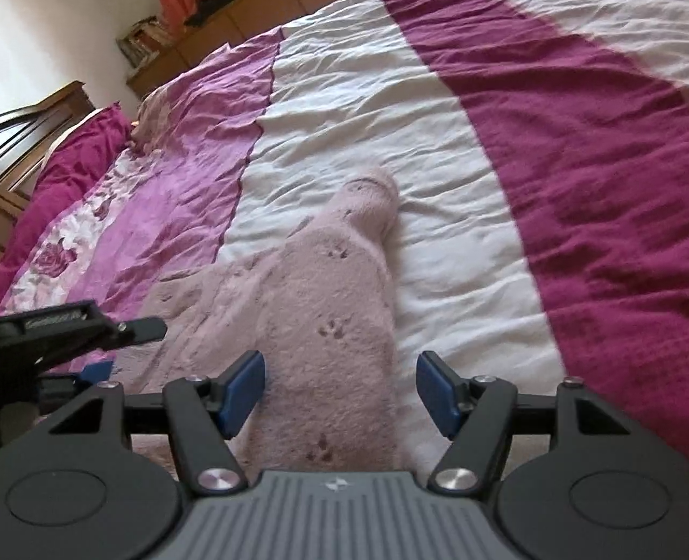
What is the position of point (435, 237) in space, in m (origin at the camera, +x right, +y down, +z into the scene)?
(0.064, -0.029, 0.276)

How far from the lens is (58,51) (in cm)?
160.4

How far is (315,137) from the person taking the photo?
48.0cm

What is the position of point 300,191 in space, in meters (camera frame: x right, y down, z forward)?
(-0.047, -0.095, 0.425)

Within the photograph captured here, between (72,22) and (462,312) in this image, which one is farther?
(72,22)

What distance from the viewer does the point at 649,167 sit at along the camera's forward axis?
0.20m

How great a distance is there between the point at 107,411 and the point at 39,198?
120.0cm

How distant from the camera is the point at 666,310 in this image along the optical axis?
0.494ft

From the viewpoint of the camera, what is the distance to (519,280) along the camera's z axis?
0.21 m

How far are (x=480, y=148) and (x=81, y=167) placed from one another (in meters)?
1.24

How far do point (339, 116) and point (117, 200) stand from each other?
72.1cm

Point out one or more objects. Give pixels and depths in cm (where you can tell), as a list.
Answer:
- magenta pillow (82, 149): 110.3 cm
- garment (318, 305)

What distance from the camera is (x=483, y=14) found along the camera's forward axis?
0.52 meters

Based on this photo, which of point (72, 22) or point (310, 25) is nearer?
point (310, 25)

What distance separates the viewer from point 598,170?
231 mm

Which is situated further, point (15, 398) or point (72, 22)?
point (72, 22)

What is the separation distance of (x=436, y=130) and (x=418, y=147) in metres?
0.03

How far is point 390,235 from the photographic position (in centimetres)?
30.4
